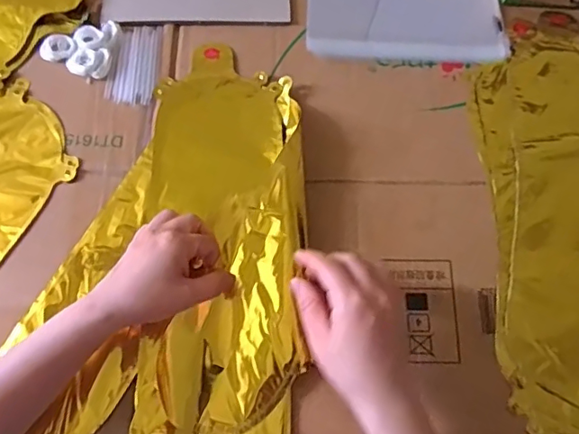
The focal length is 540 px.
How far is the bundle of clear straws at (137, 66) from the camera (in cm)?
52.6
